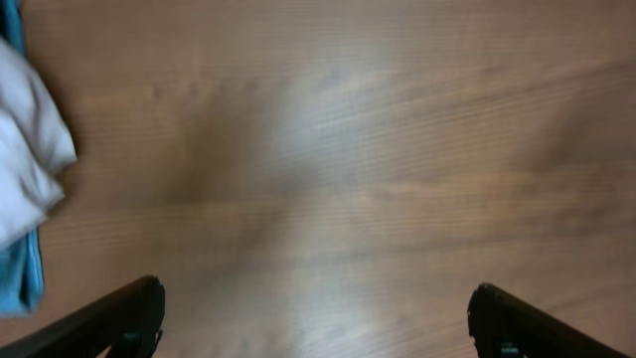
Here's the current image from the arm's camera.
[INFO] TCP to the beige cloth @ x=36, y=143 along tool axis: 17.0 centimetres.
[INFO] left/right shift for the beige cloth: Left: 22.5 centimetres.
